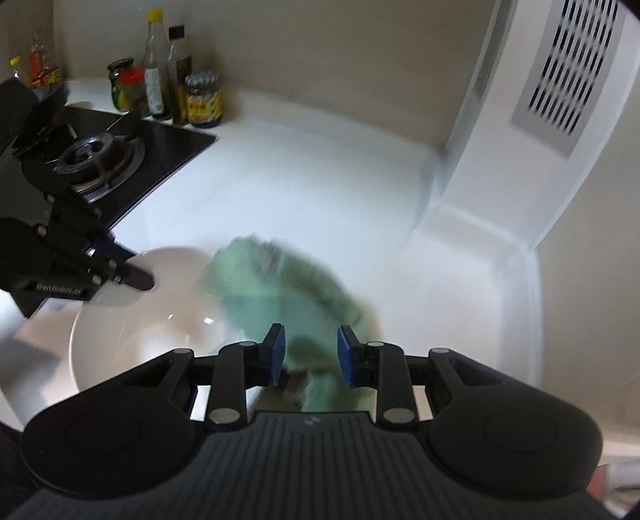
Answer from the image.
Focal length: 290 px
Give the depth of point x=181, y=339 relative to the camera. I need it in cm. No need to be exact.
It's roughly 24 centimeters from the lens.

Find the distance between point x=517, y=84 and the camera. I need it in cm. No need to be exact.
I'd estimate 21 centimeters.

How far away does point x=321, y=80 sit from the point where this was shot, in cm? No need to be exact.
It's about 43 centimeters away.

How far back from the lens is point x=479, y=136, in cm? No need to be exact.
Depth: 27 centimeters.

Under 10 centimeters from the camera, point x=481, y=337?
No.

